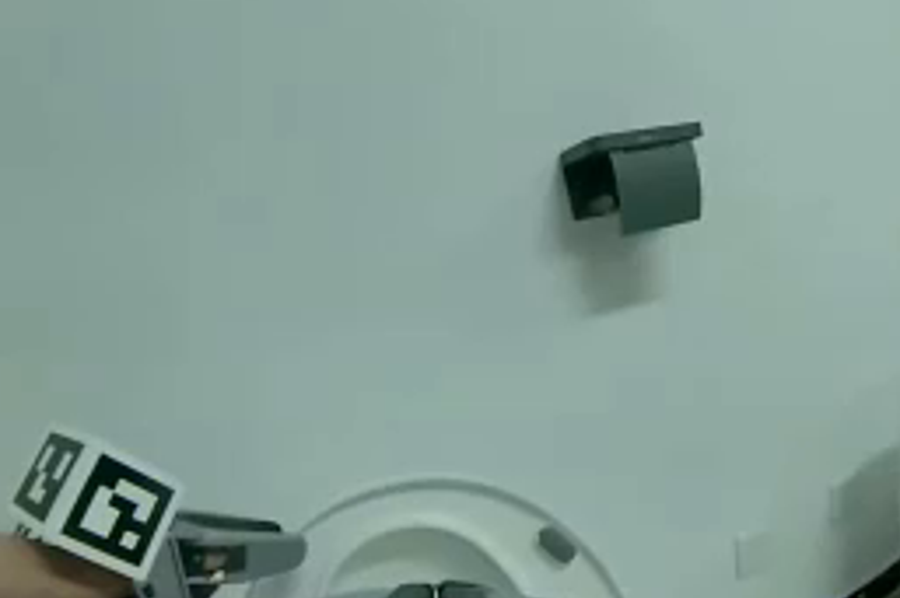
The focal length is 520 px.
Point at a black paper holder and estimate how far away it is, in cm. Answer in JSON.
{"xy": [635, 180], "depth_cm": 63.2}
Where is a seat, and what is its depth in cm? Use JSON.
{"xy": [435, 543], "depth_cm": 43.0}
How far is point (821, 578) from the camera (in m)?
0.864
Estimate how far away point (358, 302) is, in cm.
68.6
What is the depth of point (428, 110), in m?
0.681
